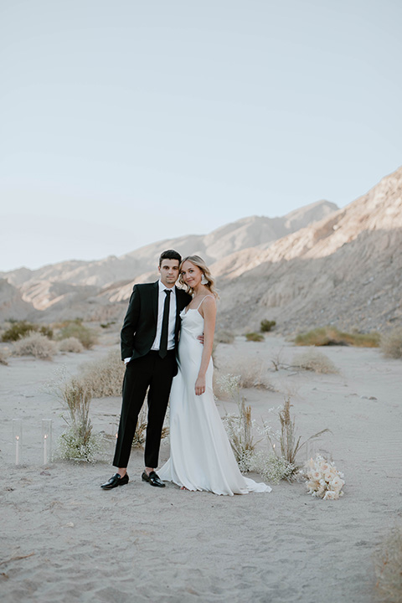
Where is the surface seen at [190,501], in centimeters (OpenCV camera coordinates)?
(-9, 170, 431)

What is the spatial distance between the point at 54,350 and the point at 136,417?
11.3 metres

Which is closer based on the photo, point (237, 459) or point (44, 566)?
point (44, 566)

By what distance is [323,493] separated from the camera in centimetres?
453

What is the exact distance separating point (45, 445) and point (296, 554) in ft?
9.51

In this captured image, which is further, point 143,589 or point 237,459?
point 237,459

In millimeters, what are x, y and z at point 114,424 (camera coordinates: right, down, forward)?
(-1175, 1664, 6871)

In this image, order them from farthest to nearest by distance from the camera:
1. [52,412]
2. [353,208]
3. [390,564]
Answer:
[353,208], [52,412], [390,564]

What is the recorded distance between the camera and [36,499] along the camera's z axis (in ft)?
13.7

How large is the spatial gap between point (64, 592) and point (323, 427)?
17.2 ft

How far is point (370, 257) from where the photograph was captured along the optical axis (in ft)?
109

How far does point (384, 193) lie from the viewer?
121 ft

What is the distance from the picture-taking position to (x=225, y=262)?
179ft

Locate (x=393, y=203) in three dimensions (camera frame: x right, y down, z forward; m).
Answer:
(13.13, -6.72, 34.62)

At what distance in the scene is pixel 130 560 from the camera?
3188mm

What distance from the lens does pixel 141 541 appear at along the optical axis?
347cm

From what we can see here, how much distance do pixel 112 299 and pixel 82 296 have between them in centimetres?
463

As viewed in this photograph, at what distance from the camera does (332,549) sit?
3385 mm

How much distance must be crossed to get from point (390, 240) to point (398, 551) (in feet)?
107

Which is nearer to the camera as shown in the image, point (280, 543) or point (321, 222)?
point (280, 543)

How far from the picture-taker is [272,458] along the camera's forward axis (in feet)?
16.6

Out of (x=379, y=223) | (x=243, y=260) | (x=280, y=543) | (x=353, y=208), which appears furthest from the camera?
(x=243, y=260)

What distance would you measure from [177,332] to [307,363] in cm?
847
